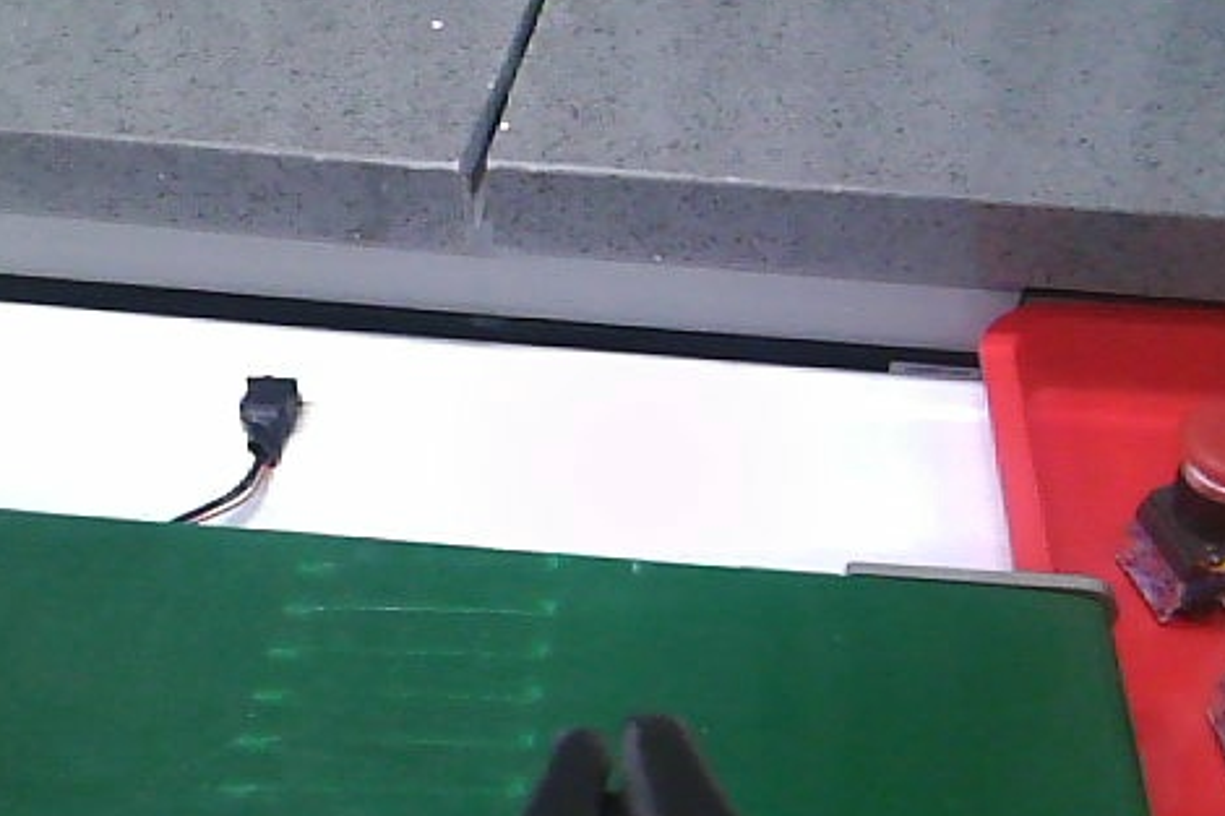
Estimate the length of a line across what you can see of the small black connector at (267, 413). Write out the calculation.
Physical size ≈ 3.3 cm
Opposite edges: (254, 455), (279, 378)
Apparent size = √((279 - 254)² + (455 - 378)²) = 81 px
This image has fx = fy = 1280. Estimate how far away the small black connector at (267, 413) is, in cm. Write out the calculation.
Distance = focal length · physical size / apparent size = 1280 · 3.3 / 81 = 52.1 cm
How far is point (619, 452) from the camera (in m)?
0.52
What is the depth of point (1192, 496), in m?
0.42
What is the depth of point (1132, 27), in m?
0.57
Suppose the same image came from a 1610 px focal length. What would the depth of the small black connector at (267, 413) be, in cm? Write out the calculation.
Distance = focal length · physical size / apparent size = 1610 · 3.3 / 81 = 65.6 cm
